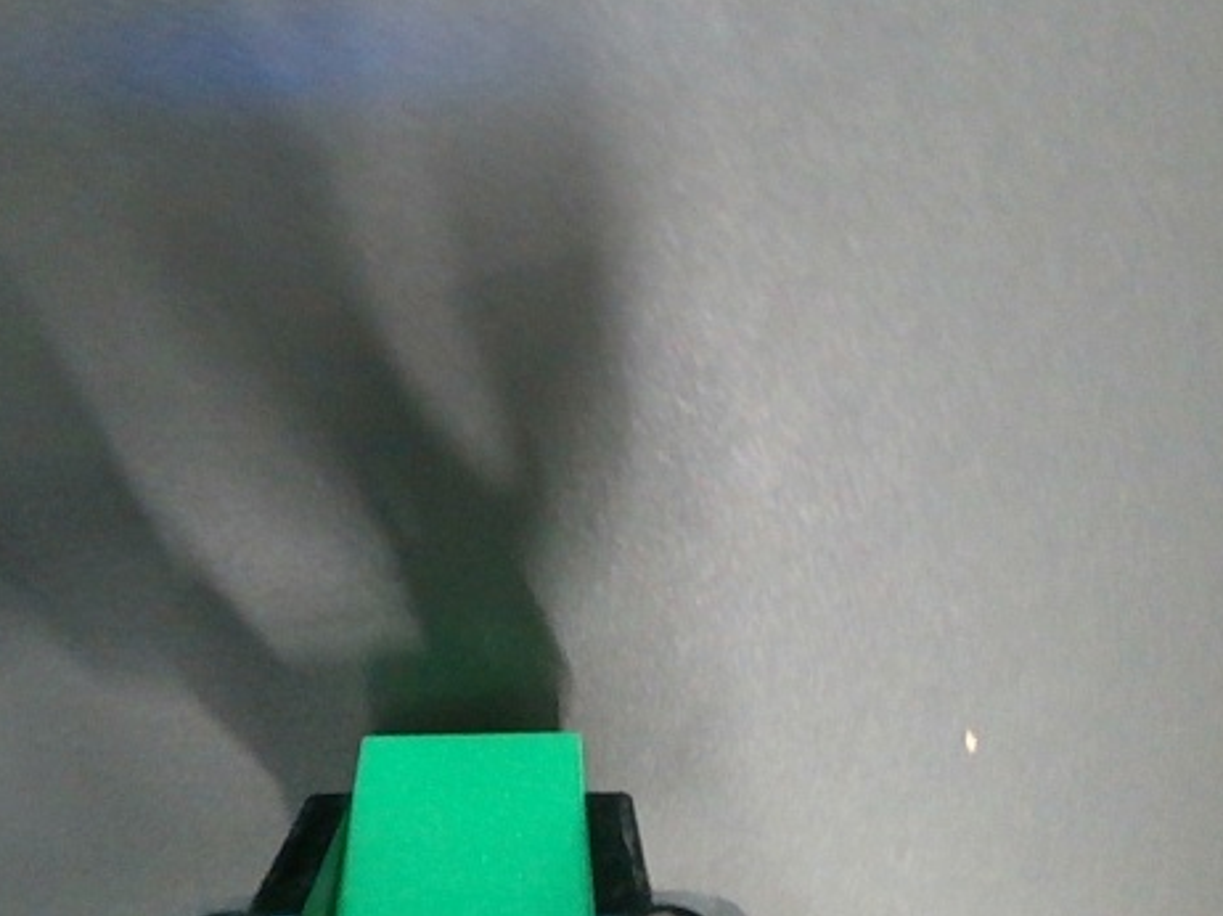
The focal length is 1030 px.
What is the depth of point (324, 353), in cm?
13.5
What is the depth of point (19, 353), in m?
0.131
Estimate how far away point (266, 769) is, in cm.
17.4
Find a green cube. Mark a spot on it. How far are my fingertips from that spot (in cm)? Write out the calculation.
Where the fingertips would meet: pixel (470, 897), depth ≈ 16.4 cm
Green cube: pixel (461, 874), depth ≈ 13.6 cm
Ahead = object depth - fingertip depth = 13.6 - 16.4 = -2.8 cm
Right of the fingertips ≈ 0.1 cm
Down from the fingertips ≈ -1.4 cm
Straight-line distance = √(ahead² + right² + down²) = √((-2.8)² + 0.1² + (-1.4)²) = 3.1 cm
